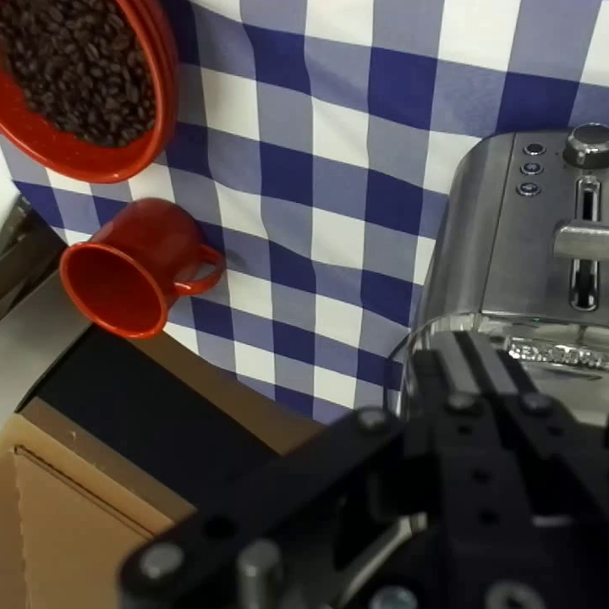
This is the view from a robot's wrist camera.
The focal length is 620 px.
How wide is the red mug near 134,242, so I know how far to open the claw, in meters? 0.08 meters
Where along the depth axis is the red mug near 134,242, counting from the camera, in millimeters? 459 millimeters
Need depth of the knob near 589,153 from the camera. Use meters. 0.32 meters
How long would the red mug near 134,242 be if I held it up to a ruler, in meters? 0.11 meters
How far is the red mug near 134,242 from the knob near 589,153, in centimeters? 32 centimeters
